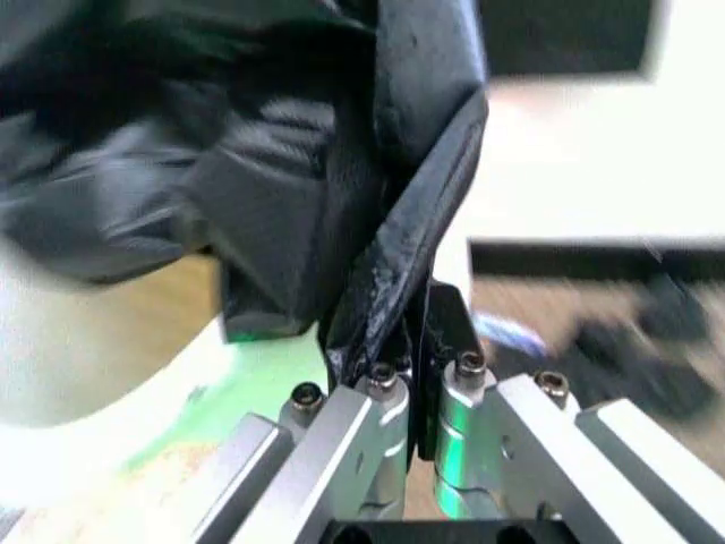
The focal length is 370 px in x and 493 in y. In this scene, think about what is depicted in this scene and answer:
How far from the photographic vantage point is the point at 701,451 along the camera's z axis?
32.2 centimetres

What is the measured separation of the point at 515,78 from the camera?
0.405 m

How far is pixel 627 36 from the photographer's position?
1.121 feet

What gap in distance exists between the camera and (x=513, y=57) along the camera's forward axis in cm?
38.7
